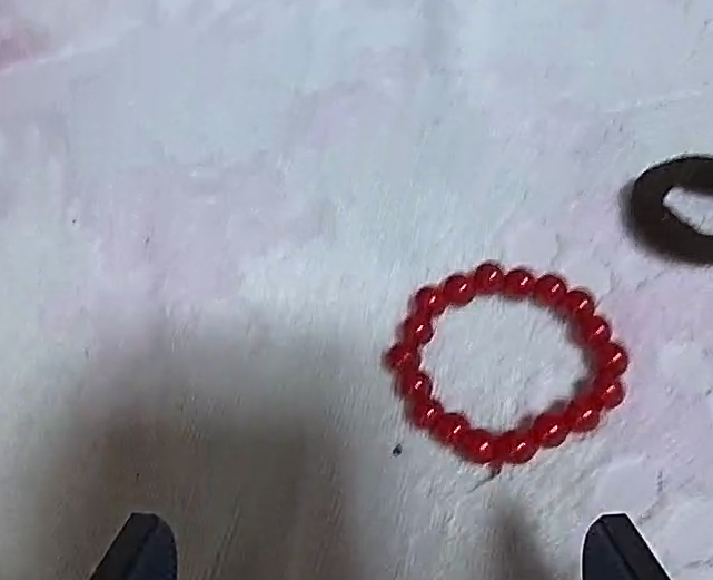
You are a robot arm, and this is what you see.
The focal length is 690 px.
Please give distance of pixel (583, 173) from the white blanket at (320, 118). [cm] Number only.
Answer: 10.9
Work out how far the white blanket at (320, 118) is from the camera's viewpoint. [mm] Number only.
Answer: 275
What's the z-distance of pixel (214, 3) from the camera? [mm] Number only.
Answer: 412
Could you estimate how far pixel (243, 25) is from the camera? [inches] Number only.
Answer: 14.7
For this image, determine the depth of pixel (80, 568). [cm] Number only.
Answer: 15.3
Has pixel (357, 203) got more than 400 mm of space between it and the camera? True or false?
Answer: false
